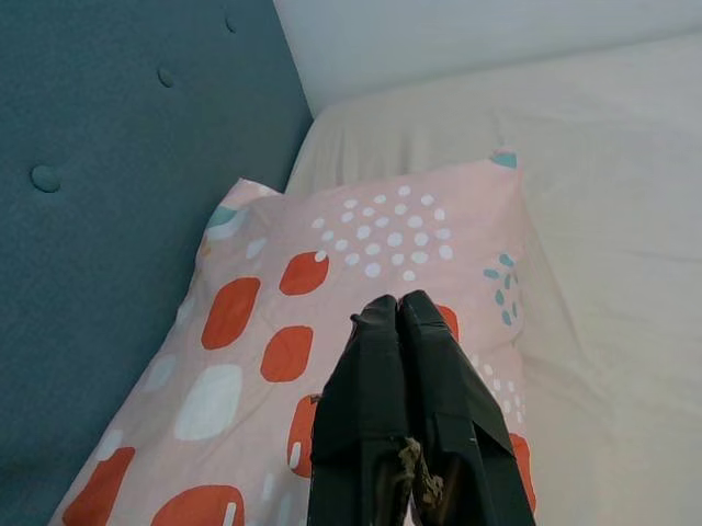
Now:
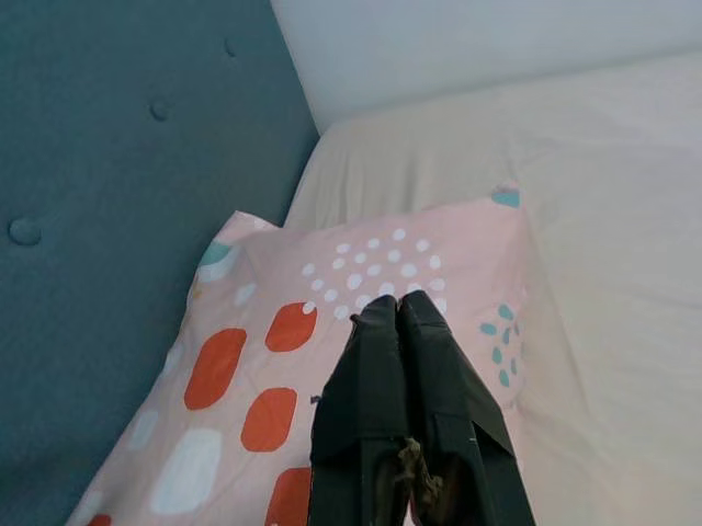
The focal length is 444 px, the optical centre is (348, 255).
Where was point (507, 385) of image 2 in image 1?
[509, 324]
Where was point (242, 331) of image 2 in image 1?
[256, 279]
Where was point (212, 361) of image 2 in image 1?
[227, 306]
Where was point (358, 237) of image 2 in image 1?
[364, 193]
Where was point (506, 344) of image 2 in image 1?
[507, 289]
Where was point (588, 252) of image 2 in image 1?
[579, 217]
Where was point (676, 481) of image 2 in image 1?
[664, 411]
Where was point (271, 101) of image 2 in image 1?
[269, 80]
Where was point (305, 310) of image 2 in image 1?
[317, 258]
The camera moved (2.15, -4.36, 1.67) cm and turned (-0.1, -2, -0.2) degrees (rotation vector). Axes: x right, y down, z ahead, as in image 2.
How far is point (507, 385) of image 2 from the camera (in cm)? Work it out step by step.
In image 1: (509, 324)
Lens distortion: small
Without the rotation = (509, 324) rotated by (0.1, 2, 0.2) degrees = (526, 325)
Shift in y = 325 − 385 = -60 px
Pixels from centre = 325 − 255 = 70 px
Depth = (focal length × move down − pixels from centre × move ahead) ÷ shift = (444 × (-4.36) − 70 × 1.67) ÷ (-60) = (-1935.84 − 116.9) ÷ (-60) = -2052.74 ÷ (-60) = 34.2 cm
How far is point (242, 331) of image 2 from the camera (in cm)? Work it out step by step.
In image 1: (256, 279)
Lens distortion: small
Without the rotation = (256, 279) rotated by (0.1, 2, 0.2) degrees = (272, 278)
Shift in y = 278 − 331 = -53 px
Pixels from centre = 278 − 255 = 23 px
Depth = (focal length × move down − pixels from centre × move ahead) ÷ shift = (444 × (-4.36) − 23 × 1.67) ÷ (-53) = (-1935.84 − 38.41) ÷ (-53) = -1974.25 ÷ (-53) = 37.2 cm
